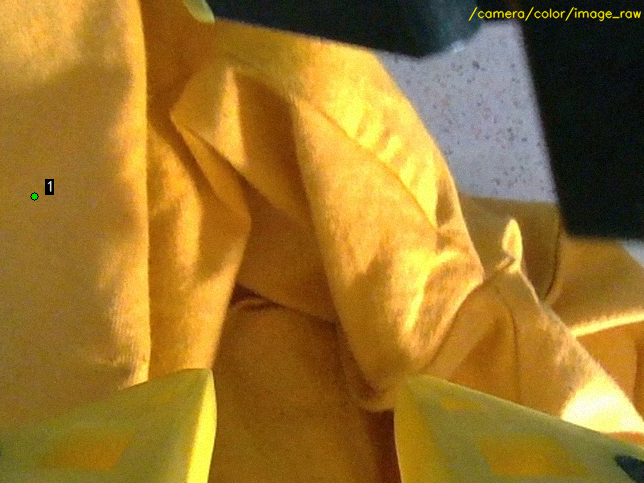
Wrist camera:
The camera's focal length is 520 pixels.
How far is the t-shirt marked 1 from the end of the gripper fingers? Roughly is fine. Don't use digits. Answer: Seventy-four millimetres.
